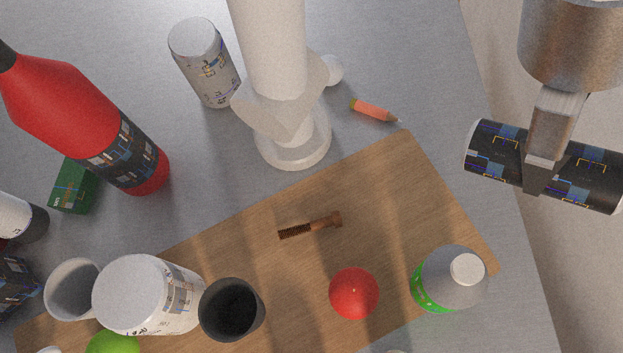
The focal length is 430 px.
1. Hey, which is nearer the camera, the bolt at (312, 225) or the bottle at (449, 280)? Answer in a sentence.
Looking at the bolt at (312, 225) and the bottle at (449, 280), what sits nearer the lens is the bottle.
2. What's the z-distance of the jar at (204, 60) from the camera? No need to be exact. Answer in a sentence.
The distance between the lens and the jar at (204, 60) is 60 cm.
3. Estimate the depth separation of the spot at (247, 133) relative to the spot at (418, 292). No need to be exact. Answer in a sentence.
The distance from the camera to the spot at (247, 133) minus the distance to the spot at (418, 292) comes out to 17 cm.
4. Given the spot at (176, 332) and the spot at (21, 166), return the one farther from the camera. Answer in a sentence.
Of the spot at (176, 332) and the spot at (21, 166), the one farther from the camera is the spot at (21, 166).
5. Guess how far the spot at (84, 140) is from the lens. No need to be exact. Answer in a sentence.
Looking through the camera, the spot at (84, 140) is about 49 cm away.
